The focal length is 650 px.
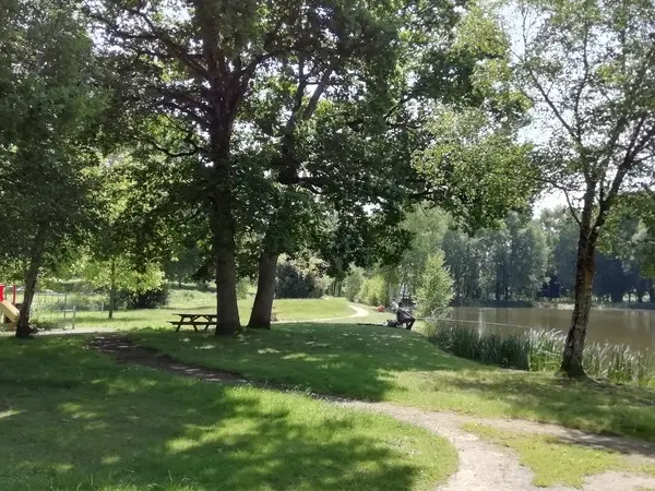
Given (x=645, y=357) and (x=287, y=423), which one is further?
(x=645, y=357)

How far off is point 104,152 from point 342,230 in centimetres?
770

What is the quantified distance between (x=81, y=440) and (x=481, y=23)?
39.2 ft

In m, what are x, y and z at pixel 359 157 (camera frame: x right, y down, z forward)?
(0.94, -2.53, 18.73)

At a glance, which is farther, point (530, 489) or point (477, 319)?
point (477, 319)

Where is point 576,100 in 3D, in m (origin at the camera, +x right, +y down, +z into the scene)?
(5.38, -3.12, 13.71)

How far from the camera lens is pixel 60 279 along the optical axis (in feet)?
94.2

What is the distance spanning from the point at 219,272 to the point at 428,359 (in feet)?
22.8

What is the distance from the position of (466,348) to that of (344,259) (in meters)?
4.98

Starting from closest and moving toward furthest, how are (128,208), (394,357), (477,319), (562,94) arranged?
(562,94), (394,357), (128,208), (477,319)

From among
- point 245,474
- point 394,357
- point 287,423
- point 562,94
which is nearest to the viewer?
point 245,474

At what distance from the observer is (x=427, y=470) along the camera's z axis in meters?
6.90

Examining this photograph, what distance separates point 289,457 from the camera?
23.1 ft

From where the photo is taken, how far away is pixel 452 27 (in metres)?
21.0

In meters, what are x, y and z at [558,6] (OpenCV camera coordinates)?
(4.95, -5.14, 13.66)

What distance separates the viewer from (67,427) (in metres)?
8.20

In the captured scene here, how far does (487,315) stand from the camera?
52842mm

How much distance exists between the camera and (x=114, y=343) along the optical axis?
18.0 metres

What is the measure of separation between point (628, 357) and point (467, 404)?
8.28 meters

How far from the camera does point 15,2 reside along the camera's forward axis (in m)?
10.0

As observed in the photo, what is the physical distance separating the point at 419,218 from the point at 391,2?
28.1 m

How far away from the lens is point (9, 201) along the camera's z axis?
1180 cm

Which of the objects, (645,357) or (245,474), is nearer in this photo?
(245,474)
